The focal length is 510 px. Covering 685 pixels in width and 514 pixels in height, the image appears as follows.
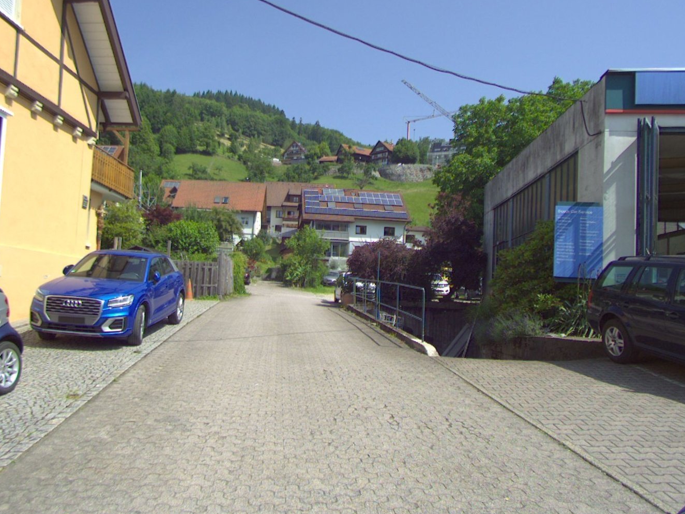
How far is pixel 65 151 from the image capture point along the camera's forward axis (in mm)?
10953

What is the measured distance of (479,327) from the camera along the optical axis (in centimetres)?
1217

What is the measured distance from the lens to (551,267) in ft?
38.9

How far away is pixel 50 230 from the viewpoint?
10.5m

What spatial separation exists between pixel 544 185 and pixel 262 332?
9167 millimetres

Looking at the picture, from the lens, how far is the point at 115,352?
7524 mm

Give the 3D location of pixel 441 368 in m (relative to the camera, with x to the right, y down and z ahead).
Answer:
(3.58, 3.95, 19.47)

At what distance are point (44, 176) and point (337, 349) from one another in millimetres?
7124

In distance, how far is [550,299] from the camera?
11.1 metres

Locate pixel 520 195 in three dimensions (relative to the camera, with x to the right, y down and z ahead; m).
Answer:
(5.61, -1.90, 17.41)

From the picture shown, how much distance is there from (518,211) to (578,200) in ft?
20.4

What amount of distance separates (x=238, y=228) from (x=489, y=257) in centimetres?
4886

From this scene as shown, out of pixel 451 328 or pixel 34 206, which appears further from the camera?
pixel 451 328

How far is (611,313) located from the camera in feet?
27.1

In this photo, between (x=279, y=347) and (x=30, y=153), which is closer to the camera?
(x=279, y=347)

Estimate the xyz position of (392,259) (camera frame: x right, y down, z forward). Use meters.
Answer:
(1.87, 0.12, 20.21)

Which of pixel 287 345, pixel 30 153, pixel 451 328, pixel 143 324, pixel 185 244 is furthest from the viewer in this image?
pixel 185 244

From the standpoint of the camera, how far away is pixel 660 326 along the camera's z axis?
23.4 feet

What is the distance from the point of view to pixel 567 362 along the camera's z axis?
26.6 ft

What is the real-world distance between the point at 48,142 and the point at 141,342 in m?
5.16

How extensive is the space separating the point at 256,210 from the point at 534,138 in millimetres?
61092

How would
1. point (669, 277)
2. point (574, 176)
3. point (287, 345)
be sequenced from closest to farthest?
point (669, 277) < point (287, 345) < point (574, 176)

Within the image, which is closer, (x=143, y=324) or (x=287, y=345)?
(x=143, y=324)
